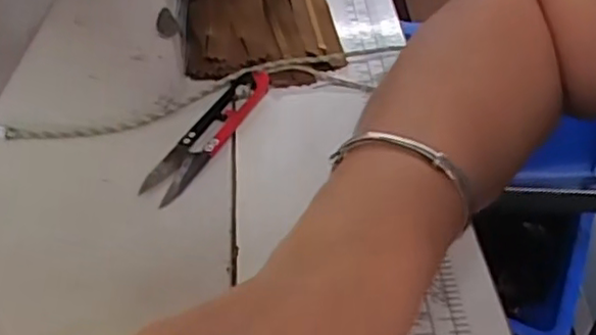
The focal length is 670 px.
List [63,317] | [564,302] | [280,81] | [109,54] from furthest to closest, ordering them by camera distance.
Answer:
[564,302] > [280,81] > [109,54] > [63,317]

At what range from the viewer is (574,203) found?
0.72 meters

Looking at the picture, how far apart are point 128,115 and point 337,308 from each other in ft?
0.62

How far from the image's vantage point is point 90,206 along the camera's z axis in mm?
331

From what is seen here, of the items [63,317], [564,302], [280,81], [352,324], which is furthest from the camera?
[564,302]

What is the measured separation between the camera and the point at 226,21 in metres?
0.41

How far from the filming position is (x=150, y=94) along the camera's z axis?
36.4cm

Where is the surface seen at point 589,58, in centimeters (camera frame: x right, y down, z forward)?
(13.3, -5.0, 30.8)

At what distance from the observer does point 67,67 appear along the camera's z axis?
1.112 ft

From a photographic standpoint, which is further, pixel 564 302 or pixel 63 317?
pixel 564 302

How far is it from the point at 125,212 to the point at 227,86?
0.10 m

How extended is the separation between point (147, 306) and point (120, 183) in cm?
7.8

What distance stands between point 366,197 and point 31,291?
153mm

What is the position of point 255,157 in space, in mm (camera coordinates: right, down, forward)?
(-22, -5, 350)

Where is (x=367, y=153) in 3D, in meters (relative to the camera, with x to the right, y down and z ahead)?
(0.029, -0.006, 0.278)

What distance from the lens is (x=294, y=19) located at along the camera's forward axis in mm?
420

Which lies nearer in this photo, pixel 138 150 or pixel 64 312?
pixel 64 312

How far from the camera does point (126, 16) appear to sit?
1.069 ft

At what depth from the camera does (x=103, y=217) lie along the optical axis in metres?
0.33

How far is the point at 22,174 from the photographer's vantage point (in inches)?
13.44

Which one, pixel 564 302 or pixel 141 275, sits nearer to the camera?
pixel 141 275

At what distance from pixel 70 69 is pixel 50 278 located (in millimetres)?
107

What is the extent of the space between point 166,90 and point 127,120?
2.7 centimetres
